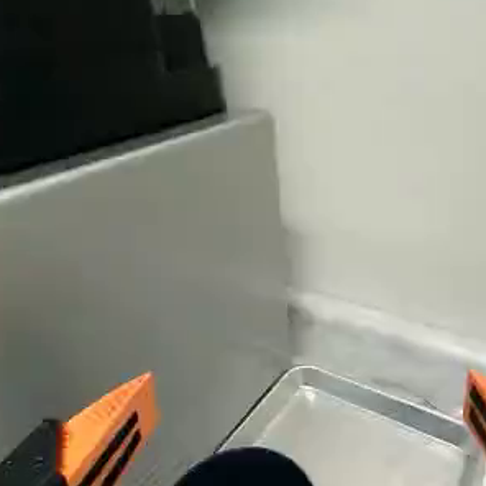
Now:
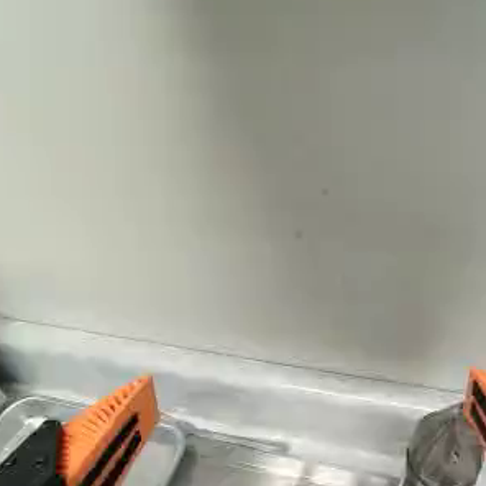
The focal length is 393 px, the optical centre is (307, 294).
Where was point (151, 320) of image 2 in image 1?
[477, 309]
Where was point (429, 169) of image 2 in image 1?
out of view
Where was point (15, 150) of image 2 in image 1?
[450, 113]
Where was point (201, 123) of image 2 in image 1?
out of view
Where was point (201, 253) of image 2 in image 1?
out of view
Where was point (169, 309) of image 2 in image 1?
out of view
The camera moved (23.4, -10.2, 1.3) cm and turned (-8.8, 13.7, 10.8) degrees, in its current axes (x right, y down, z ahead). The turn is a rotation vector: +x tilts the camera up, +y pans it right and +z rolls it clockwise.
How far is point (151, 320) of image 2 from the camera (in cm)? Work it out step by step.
Same point in image 1: (477, 309)
Lens distortion: small
With the camera's turn undone = (477, 309) rotated by (8.8, -13.7, -10.8) degrees = (370, 228)
Disparity in x = 370 − 151 = 219 px
Pixels from centre = 370 − 307 = 63 px
Depth = (focal length × move right − pixels from centre × move ahead) ÷ disparity = (393 × 23.4 − 63 × 1.3) ÷ 219 = (9196.2 − 81.9) ÷ 219 = 9114.3 ÷ 219 = 41.6 cm
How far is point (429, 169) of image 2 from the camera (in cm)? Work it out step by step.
Same point in image 1: out of view, so can't triangulate
Depth ≈ 24.5 cm
